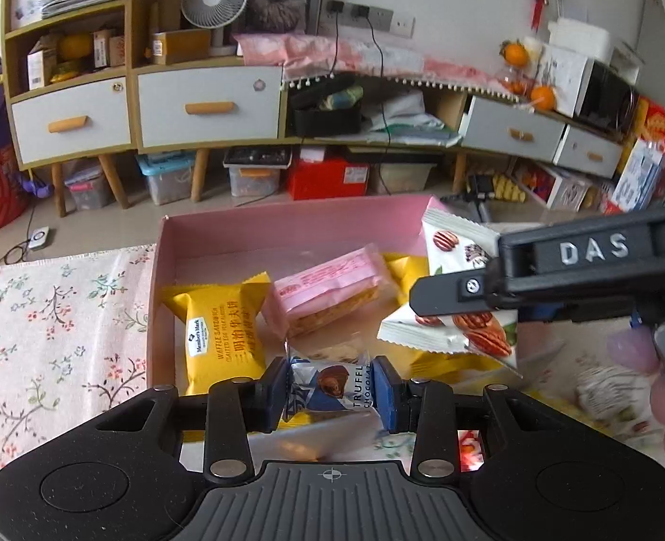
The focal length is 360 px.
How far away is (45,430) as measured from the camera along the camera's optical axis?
153 mm

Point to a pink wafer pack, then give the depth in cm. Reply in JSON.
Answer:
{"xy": [328, 288], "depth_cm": 23.1}

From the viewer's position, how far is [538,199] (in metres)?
1.329

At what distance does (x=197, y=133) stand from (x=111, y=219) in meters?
0.357

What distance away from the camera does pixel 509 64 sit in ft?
3.527

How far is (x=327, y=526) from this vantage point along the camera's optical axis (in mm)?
45

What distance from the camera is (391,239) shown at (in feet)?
1.138

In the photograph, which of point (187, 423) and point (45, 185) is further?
point (45, 185)

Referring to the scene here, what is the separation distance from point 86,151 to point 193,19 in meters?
0.450

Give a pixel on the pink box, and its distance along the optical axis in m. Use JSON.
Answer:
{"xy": [286, 222], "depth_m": 0.302}

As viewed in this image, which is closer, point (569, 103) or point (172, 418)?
point (172, 418)

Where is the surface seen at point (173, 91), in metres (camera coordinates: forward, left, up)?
(0.725, 0.388, 0.437)

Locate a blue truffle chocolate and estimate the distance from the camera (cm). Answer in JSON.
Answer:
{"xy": [328, 386], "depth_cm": 13.0}

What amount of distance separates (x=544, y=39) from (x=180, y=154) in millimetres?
1466

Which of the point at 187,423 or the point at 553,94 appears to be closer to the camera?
the point at 187,423

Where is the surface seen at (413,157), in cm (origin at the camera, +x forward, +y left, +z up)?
(105.7, -25.5, 35.5)

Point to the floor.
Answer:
(258,204)

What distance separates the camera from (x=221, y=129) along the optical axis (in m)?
0.831

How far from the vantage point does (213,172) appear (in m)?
1.004

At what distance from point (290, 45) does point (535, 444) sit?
3.117 ft

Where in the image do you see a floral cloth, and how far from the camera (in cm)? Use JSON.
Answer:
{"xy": [39, 331], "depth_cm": 20.7}

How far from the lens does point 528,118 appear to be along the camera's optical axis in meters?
0.990
